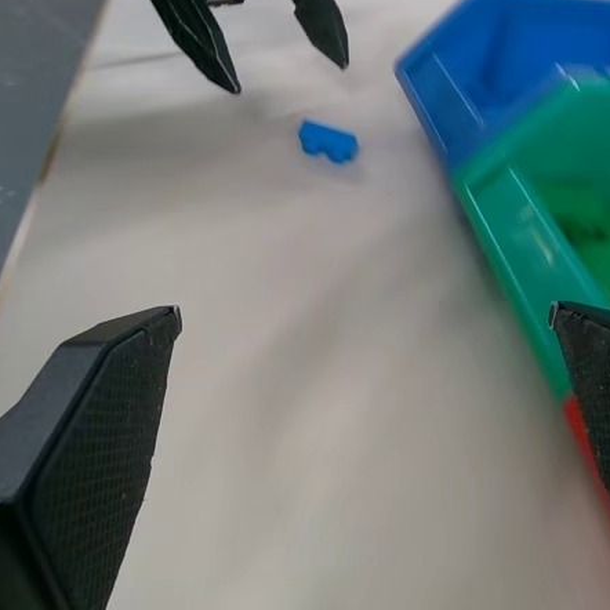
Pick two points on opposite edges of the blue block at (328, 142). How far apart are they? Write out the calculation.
Physical size ≈ 3.3 cm
Opposite edges: (298, 133), (357, 152)
Size in pixels = √((357 - 298)² + (152 - 133)²) = 62 px
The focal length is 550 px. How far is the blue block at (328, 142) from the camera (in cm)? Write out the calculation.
Depth = focal length · physical size / size in pixels = 550 · 3.3 / 62 = 29.3 cm
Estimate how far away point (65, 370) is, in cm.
7.0
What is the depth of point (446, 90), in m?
0.286
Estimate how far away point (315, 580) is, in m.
0.148
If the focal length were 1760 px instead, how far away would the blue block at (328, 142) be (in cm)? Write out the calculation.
Depth = focal length · physical size / size in pixels = 1760 · 3.3 / 62 = 93.7 cm
